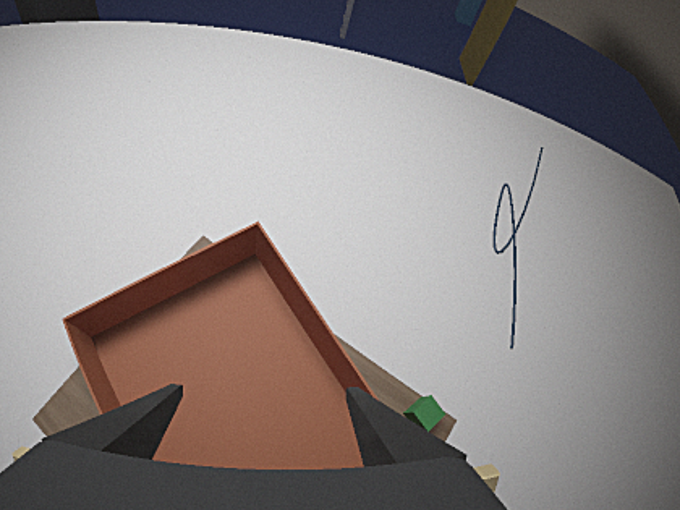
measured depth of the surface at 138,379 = 28.8 centimeters
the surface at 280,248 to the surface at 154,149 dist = 20.3 centimeters
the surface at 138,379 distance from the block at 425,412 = 26.3 centimeters
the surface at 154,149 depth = 39.9 centimeters
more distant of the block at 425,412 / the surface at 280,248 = the surface at 280,248
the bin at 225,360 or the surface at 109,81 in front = the bin at 225,360
